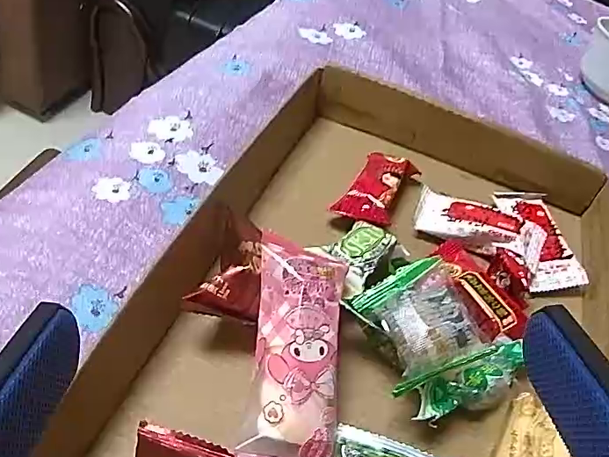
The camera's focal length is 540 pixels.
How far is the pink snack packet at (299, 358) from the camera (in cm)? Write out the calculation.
Actual size ~ 3.1 cm
Edges: (255, 355), (338, 361)
Apparent size = sqrt((338 - 255)**2 + (361 - 355)**2) = 83 px
Depth = focal length * actual size / apparent size = 540 * 3.1 / 83 = 20.2 cm
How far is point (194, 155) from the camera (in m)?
0.30
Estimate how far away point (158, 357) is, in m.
0.21
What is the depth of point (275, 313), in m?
0.20
